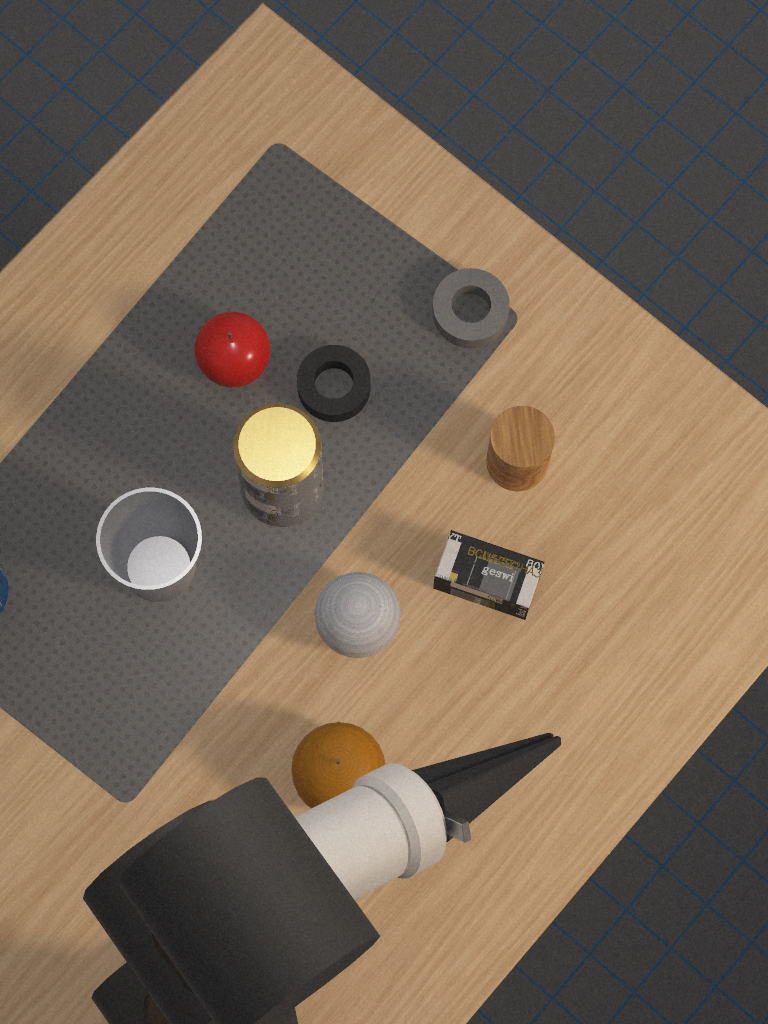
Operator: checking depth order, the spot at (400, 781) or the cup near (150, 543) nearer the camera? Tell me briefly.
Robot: The spot at (400, 781).
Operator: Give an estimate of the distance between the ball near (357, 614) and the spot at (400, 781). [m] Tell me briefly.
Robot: Best guess: 0.34m.
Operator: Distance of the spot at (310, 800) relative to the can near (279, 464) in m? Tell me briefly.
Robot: 0.25m
